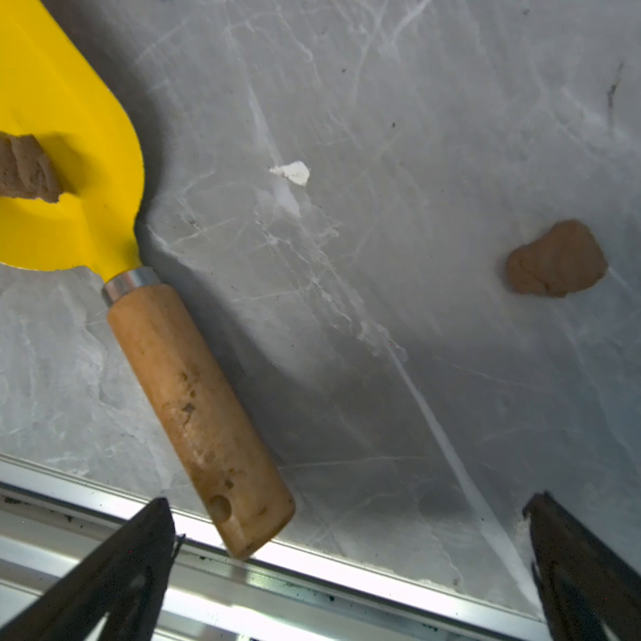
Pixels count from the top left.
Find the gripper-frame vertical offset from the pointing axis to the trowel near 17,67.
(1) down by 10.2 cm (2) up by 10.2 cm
2
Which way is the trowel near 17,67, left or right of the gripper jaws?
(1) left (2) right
1
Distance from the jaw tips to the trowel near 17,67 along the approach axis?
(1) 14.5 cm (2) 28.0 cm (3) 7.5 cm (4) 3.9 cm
3
